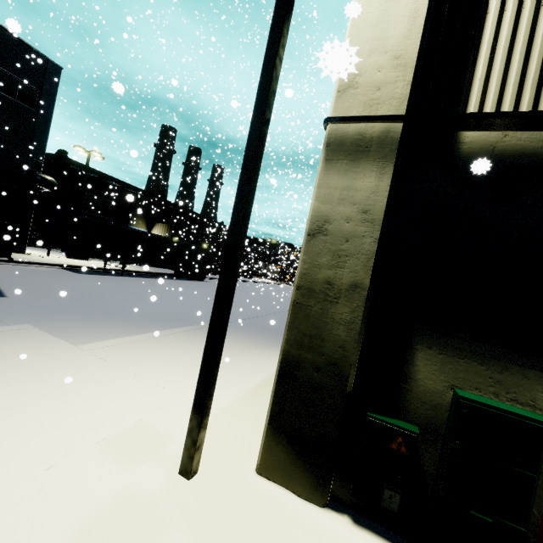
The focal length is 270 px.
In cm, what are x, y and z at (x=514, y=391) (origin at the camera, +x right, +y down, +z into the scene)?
(259, 128, 289)

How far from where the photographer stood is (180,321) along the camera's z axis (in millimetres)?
11820

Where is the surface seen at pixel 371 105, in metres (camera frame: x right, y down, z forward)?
(1.27, -2.11, 3.46)

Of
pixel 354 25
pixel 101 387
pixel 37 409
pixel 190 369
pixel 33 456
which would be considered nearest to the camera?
pixel 33 456

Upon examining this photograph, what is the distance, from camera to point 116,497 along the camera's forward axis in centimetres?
294

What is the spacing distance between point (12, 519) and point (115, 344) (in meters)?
4.95

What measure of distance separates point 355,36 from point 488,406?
471cm

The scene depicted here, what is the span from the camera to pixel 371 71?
3.49m

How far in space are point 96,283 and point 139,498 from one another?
1664 cm

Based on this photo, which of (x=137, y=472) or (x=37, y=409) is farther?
(x=37, y=409)

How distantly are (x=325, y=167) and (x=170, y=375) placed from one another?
533 centimetres

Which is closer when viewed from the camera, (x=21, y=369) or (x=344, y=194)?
(x=344, y=194)

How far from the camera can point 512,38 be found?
3121 mm

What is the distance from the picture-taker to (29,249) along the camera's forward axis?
1044 inches

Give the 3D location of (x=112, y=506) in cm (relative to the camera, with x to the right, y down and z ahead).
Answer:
(-166, 245, 284)

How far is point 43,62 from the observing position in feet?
66.8

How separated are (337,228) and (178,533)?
3.71m

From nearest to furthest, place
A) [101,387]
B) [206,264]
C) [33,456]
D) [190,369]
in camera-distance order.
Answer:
[33,456], [101,387], [190,369], [206,264]

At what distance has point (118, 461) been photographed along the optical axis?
11.2 ft

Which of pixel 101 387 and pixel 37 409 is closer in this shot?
pixel 37 409

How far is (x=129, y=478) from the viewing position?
3223mm

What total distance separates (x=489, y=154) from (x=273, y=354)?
7688 millimetres

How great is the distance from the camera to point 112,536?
2.55 metres
